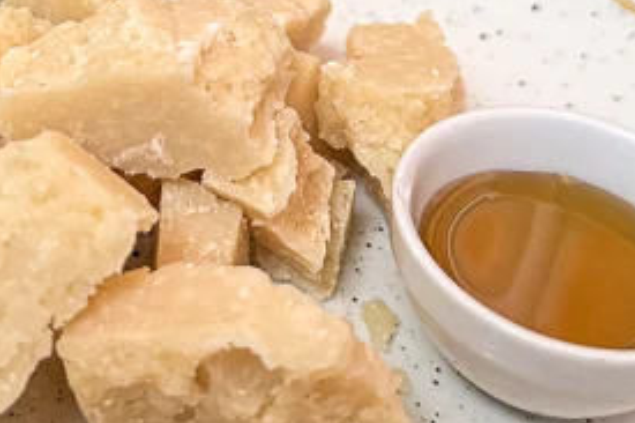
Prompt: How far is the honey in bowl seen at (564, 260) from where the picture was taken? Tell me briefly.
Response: It's roughly 0.306 m from the lens.

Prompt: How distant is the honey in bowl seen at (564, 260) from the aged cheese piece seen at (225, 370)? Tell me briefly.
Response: Around 0.069 m.

